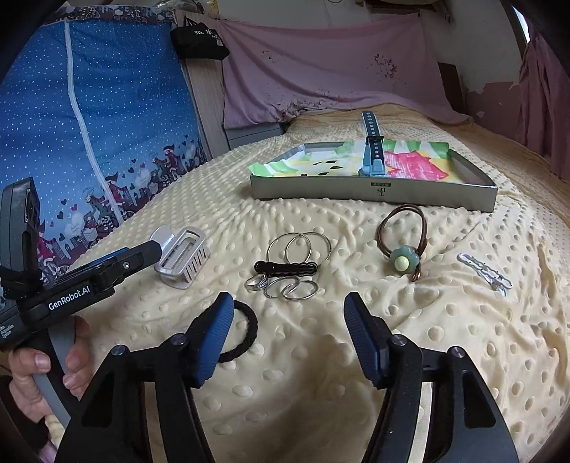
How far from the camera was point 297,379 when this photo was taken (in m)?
0.10

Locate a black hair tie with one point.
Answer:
[242,331]

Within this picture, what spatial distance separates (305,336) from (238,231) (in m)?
0.15

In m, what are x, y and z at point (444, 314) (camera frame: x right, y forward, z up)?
(0.096, 0.102, -0.045)

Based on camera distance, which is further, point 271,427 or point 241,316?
point 241,316

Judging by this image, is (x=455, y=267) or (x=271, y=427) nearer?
(x=271, y=427)

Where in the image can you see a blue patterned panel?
(107,125)

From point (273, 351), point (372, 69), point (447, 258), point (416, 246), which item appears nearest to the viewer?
point (273, 351)

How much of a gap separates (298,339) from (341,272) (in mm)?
64

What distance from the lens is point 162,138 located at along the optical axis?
854mm

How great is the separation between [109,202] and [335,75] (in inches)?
63.23

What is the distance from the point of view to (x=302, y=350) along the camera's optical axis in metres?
0.12

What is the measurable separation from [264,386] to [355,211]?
0.623 ft

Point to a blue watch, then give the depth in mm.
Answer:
[372, 157], 260 mm

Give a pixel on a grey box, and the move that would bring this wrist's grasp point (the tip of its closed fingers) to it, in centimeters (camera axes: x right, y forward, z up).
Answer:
(374, 194), offset (10.2, 10.8, 9.0)

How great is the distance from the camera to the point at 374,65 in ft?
3.74

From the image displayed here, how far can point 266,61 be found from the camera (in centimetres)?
126.4

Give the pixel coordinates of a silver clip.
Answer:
[485, 272]

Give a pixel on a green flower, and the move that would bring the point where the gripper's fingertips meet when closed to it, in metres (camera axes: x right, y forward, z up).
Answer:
(403, 262), offset (0.086, 0.018, 0.020)

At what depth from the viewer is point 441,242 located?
6.29 inches

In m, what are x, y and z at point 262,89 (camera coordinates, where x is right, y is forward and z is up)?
(-0.173, 1.279, 1.067)

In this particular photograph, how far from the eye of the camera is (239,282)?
18.8 cm

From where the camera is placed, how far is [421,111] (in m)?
0.98
